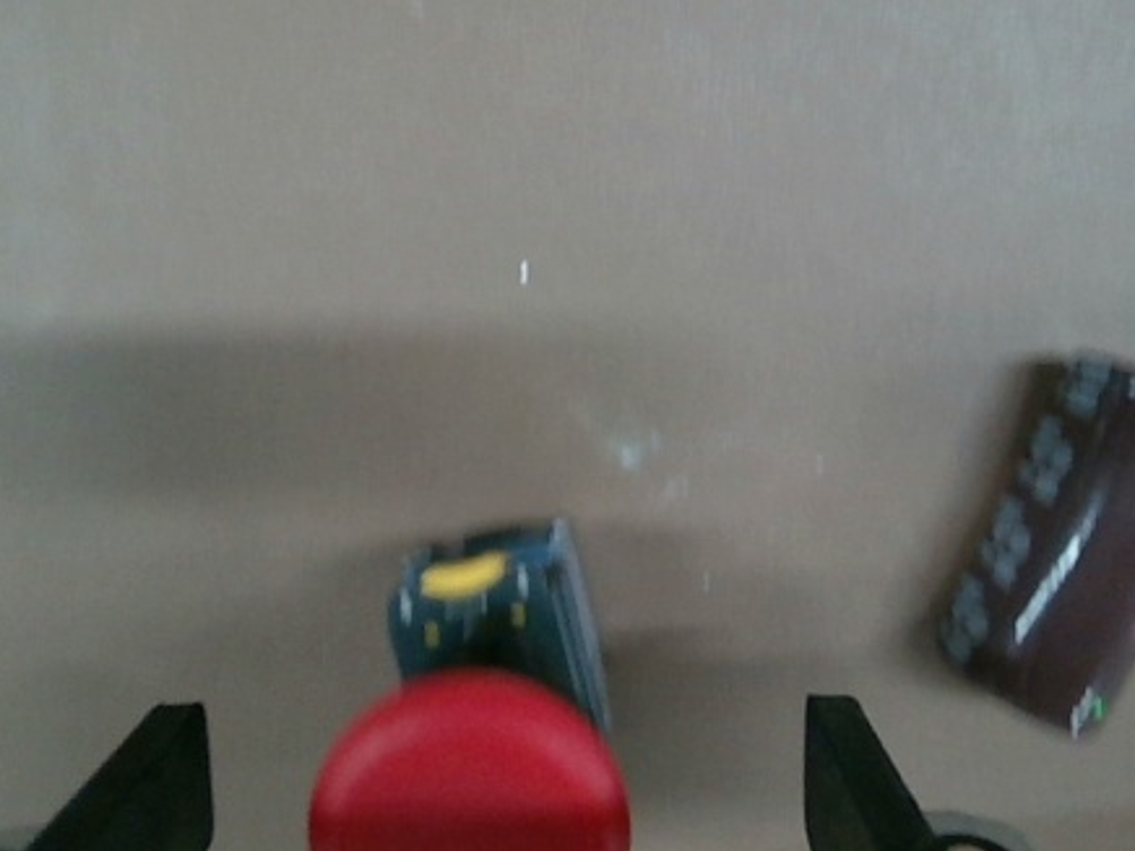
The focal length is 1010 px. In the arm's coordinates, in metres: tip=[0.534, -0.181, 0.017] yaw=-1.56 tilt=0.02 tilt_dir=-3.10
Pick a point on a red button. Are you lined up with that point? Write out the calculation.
Red button: pixel (469, 823)
Spot straight below the gripper: (512, 723)
Gap right in the image ≈ -0.003 m
Gap up in the image ≈ 0.007 m (measured parallel to the ground, though from here the point appears below the landing spot)
Image right, in the arm's axes = (cos(yaw), sin(yaw)) = (cos(-1.56), sin(-1.56)) = (0.011, -1.000)
Image up, in the arm's axes = (-sin(yaw), cos(yaw)) = (1.000, 0.011)
Move = gap right × image right + gap up × image up = -0.003 × (0.011, -1.000) + 0.007 × (1.000, 0.011) = (0.007, 0.003) m
Target = tip + move = (0.534, -0.181) + (0.007, 0.003) = (0.541, -0.178) m
Length of the move = √(0.007² + 0.003²) = 0.008 m
Lined up (within 0.02 m)? 0.008 < 0.02, so yes
